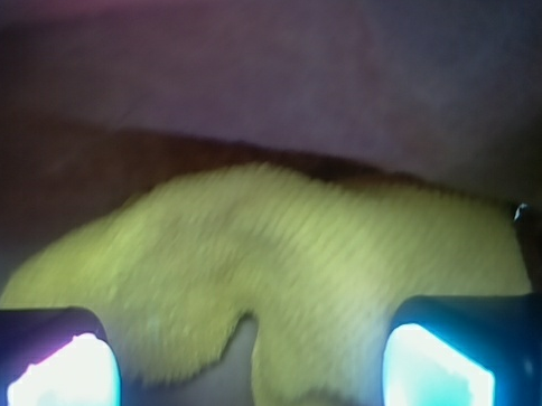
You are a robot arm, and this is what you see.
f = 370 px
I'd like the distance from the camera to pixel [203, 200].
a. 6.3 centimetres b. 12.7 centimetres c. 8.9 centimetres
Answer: c
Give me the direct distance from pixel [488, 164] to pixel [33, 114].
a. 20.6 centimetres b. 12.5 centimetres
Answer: b
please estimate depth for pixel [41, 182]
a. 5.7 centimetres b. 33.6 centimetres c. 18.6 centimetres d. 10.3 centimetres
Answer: d
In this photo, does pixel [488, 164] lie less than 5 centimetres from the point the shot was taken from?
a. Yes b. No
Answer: b
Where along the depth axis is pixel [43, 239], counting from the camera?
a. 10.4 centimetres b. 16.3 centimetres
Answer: a
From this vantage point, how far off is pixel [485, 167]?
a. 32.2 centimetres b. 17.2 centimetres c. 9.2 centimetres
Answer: c
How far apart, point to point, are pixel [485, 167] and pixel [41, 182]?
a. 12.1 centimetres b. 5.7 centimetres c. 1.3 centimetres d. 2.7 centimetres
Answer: a
